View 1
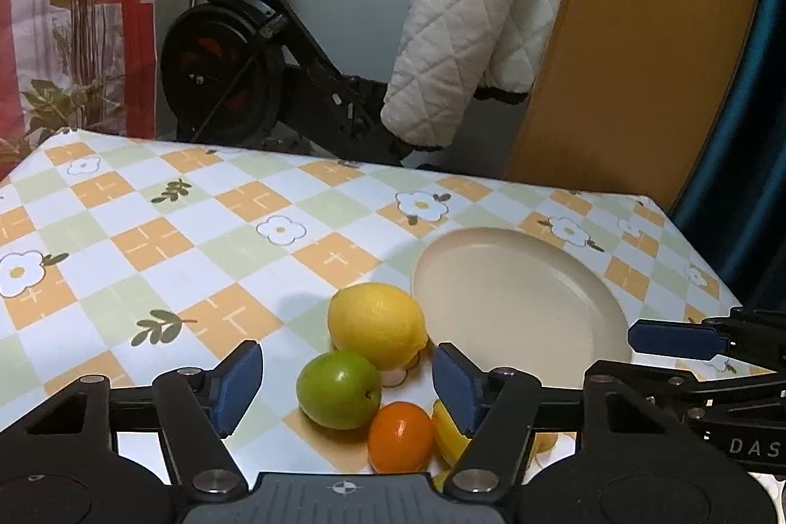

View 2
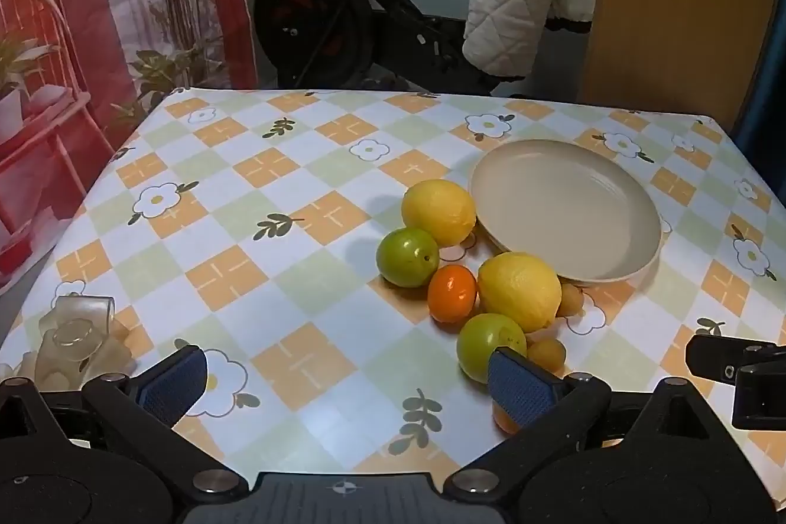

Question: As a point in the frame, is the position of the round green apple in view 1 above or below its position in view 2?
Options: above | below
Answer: below

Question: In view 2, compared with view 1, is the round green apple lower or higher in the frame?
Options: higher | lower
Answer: higher

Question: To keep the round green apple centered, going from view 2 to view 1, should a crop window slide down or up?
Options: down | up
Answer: down

